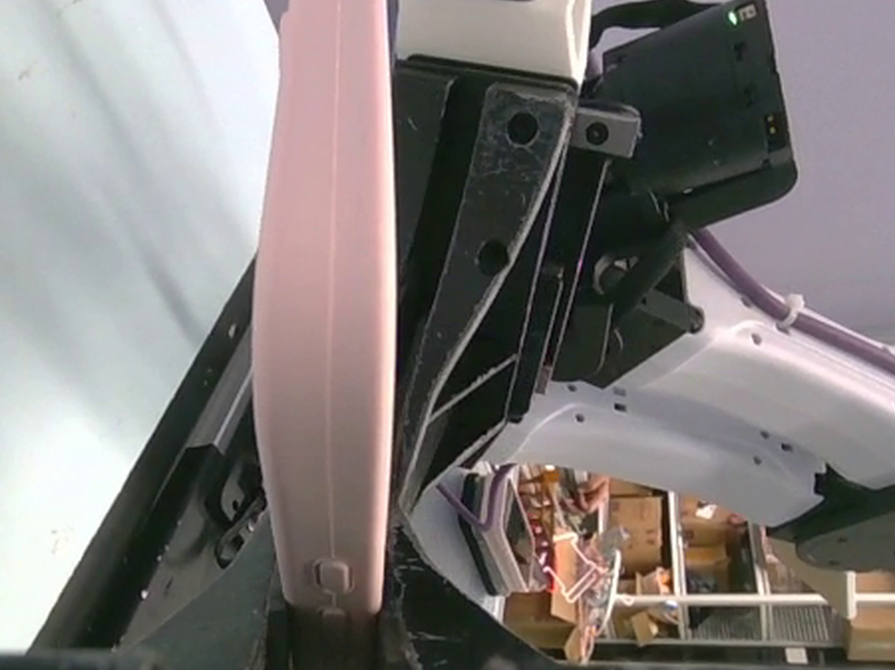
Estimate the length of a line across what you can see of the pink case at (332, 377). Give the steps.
Real size ≈ 1.2 cm
Opposite edges: (253, 375), (392, 379)
Size in pixels = √((392 - 253)² + (379 - 375)²) = 139 px
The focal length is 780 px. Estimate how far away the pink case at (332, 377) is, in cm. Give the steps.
Distance = focal length × real size / size in pixels = 780 × 1.2 / 139 = 6.7 cm
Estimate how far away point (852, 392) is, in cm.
36.7
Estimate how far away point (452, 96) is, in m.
0.204
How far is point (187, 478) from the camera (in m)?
0.426
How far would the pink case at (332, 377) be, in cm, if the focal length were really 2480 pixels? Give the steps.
Distance = focal length × real size / size in pixels = 2480 × 1.2 / 139 = 21.4 cm
